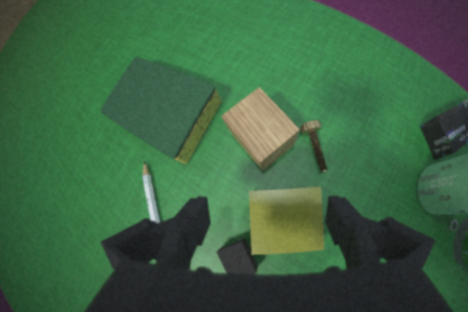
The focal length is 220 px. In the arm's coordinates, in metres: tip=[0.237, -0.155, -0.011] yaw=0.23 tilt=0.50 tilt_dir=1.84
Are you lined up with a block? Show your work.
Block: pixel (286, 221)
Going straight down, the gripper lands at: (269, 208)
Gap right in the picture ~ 0.014 m
Gap up in the picture ~ -0.010 m
Picture right, in the arm's axes = (cos(yaw), sin(yaw)) = (cos(0.23), sin(0.23)) = (0.974, 0.228)
Picture up, in the arm's axes = (-sin(yaw), cos(yaw)) = (-0.228, 0.974)
Move = gap right * picture right + gap up * picture up = 0.014 * (0.974, 0.228) + (-0.010) * (-0.228, 0.974) = (0.016, -0.007) m
Target = tip + move = (0.237, -0.155) + (0.016, -0.007) = (0.253, -0.162) m
Distance to move = sqrt(0.016**2 + (-0.007)**2) = 0.017 m
Lined up (within 0.02 m)? 0.017 < 0.02, so yes
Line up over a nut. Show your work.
Nut: pixel (450, 226)
Going straight down, the gripper lands at: (269, 208)
Gap right in the picture ~ 0.199 m
Gap up in the picture ~ -0.040 m
Picture right, in the arm's axes = (cos(yaw), sin(yaw)) = (cos(0.23), sin(0.23)) = (0.974, 0.228)
Picture up, in the arm's axes = (-sin(yaw), cos(yaw)) = (-0.228, 0.974)
Move = gap right * picture right + gap up * picture up = 0.199 * (0.974, 0.228) + (-0.040) * (-0.228, 0.974) = (0.203, 0.006) m
Target = tip + move = (0.237, -0.155) + (0.203, 0.006) = (0.440, -0.149) m
Distance to move = sqrt(0.203**2 + 0.006**2) = 0.203 m
Lined up already (within 0.02 m)? 0.203 >= 0.02, so no
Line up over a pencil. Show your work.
Pencil: pixel (150, 194)
Going straight down, the gripper lands at: (269, 208)
Gap right in the picture ~ -0.114 m
Gap up in the picture ~ 0.007 m
Picture right, in the arm's axes = (cos(yaw), sin(yaw)) = (cos(0.23), sin(0.23)) = (0.974, 0.228)
Picture up, in the arm's axes = (-sin(yaw), cos(yaw)) = (-0.228, 0.974)
Move = gap right * picture right + gap up * picture up = -0.114 * (0.974, 0.228) + 0.007 * (-0.228, 0.974) = (-0.113, -0.019) m
Target = tip + move = (0.237, -0.155) + (-0.113, -0.019) = (0.124, -0.174) m
Distance to move = sqrt((-0.113)**2 + (-0.019)**2) = 0.115 m
Lined up already (within 0.02 m)? 0.115 >= 0.02, so no
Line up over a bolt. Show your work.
Bolt: pixel (312, 132)
Going straight down, the gripper lands at: (269, 208)
Gap right in the picture ~ 0.040 m
Gap up in the picture ~ 0.065 m
Picture right, in the arm's axes = (cos(yaw), sin(yaw)) = (cos(0.23), sin(0.23)) = (0.974, 0.228)
Picture up, in the arm's axes = (-sin(yaw), cos(yaw)) = (-0.228, 0.974)
Move = gap right * picture right + gap up * picture up = 0.040 * (0.974, 0.228) + 0.065 * (-0.228, 0.974) = (0.024, 0.072) m
Target = tip + move = (0.237, -0.155) + (0.024, 0.072) = (0.261, -0.083) m
Distance to move = sqrt(0.024**2 + 0.072**2) = 0.076 m
Lined up already (within 0.02 m)? 0.076 >= 0.02, so no
